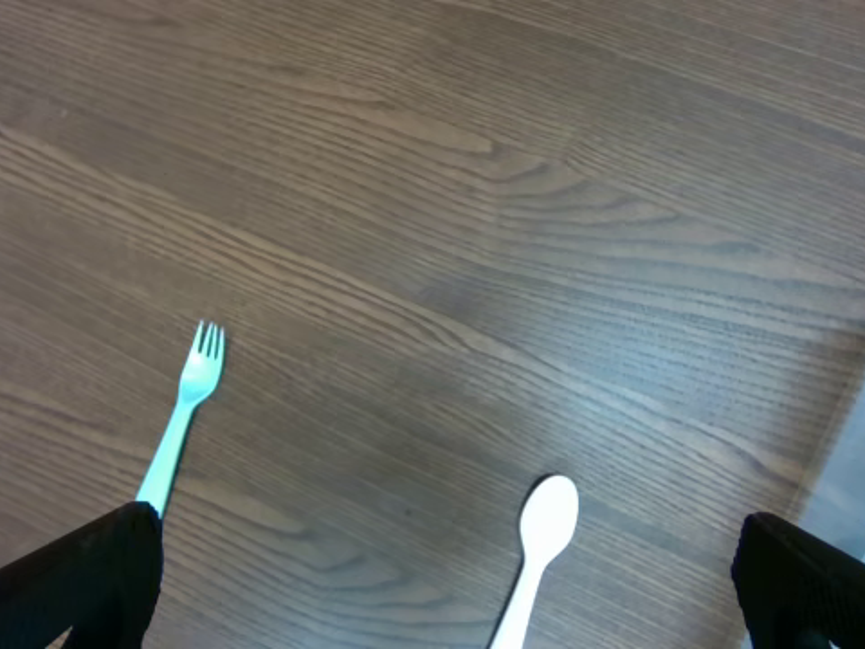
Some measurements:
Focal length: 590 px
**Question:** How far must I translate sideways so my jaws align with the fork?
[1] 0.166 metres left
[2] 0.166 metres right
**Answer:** 1

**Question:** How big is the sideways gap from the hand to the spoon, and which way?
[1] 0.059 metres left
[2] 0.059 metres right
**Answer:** 2

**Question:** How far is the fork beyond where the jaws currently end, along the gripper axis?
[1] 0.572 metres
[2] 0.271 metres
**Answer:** 2

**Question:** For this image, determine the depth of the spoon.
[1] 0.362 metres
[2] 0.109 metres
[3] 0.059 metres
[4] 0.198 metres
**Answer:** 1

